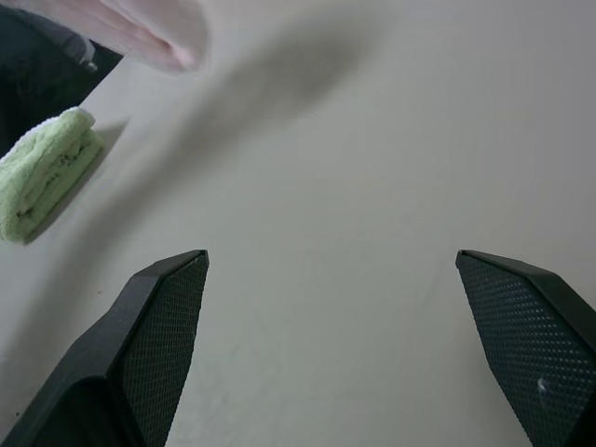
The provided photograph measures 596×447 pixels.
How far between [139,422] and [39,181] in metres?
0.428

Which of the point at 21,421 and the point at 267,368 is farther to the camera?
the point at 267,368

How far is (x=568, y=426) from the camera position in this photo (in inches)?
2.41

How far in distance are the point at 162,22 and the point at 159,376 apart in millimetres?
260

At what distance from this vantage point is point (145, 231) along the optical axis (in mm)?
295

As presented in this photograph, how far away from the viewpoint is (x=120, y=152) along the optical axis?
1.400ft

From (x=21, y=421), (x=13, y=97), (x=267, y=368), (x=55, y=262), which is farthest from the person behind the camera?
(x=13, y=97)

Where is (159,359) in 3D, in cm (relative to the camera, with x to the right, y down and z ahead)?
(-2.6, 2.5, 6.8)

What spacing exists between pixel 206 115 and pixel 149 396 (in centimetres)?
34.9

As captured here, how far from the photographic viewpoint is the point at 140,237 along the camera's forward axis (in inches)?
11.55

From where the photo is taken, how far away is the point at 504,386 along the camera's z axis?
80 mm

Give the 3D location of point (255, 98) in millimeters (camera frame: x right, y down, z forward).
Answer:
(-39, -121, 348)

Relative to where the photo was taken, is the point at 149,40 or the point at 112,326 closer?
the point at 112,326

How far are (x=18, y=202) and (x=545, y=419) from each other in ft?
1.526

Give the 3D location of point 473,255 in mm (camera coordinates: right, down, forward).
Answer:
(46, 8, 95)

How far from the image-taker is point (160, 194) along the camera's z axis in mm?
324

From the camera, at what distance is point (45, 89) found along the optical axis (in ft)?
2.773

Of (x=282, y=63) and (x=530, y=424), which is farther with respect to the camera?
(x=282, y=63)

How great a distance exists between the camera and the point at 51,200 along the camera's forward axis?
40.6 cm

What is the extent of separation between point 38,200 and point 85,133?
95 millimetres

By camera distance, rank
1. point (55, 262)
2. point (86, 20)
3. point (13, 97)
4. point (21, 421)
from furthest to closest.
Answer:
point (13, 97) > point (55, 262) > point (86, 20) > point (21, 421)

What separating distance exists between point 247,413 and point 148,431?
11.6cm

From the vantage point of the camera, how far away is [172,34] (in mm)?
259
